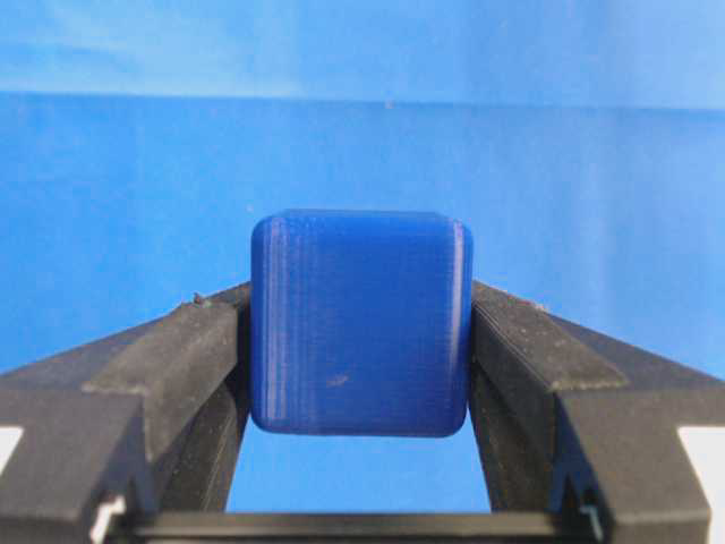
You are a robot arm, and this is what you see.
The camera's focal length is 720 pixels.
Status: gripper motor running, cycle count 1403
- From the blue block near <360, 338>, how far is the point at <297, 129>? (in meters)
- 0.185 m
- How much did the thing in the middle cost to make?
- The photo can't tell me that.
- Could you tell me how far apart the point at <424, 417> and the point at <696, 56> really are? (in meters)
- 0.246 m
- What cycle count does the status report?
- 1403 cycles
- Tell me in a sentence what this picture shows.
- A blue block with rounded edges sits between two dark gripper fingers, with a bright blue surface behind it.
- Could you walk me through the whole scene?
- A blue, squarish block with rounded edges and a few pale scuffs is in the middle, between two dark gripper fingers that reach in from the left and right. Behind it is a bright blue surface, with a line running across it near the top. A dark bar crosses between the gripper's two sides at the bottom.
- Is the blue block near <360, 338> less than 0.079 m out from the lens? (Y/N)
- N
